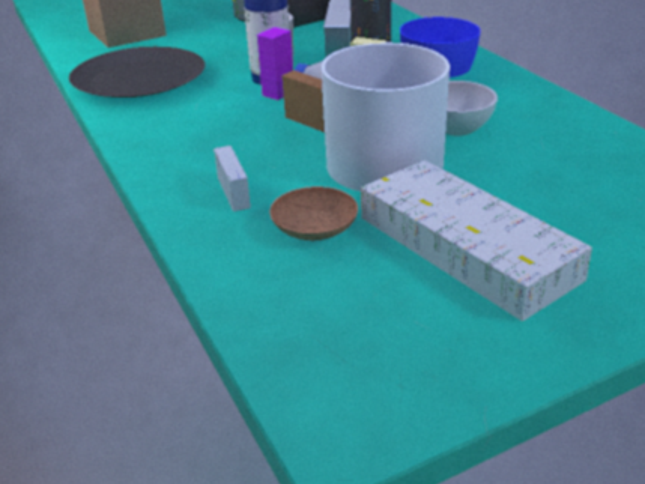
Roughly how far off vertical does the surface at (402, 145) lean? 1°.
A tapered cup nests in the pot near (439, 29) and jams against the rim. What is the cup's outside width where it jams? 10.7 cm.
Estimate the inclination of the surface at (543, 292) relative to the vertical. 0°.
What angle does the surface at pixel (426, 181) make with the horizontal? 0°.
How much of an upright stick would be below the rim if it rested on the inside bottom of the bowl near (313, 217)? 1.8 cm.
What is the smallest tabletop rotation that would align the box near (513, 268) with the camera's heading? 35°.
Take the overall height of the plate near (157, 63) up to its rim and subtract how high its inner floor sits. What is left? 1.2 cm.
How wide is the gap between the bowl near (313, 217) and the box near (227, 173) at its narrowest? 3.3 cm.
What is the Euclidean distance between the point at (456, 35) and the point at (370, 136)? 41.2 cm.
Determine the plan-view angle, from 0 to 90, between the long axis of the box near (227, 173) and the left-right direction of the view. 72°.
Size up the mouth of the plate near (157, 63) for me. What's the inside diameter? 17.4 cm.
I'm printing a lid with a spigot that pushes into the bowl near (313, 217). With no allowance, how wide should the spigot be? 8.0 cm.
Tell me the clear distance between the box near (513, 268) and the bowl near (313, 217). 0.5 cm.
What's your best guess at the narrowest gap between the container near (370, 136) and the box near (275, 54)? 15.3 cm.
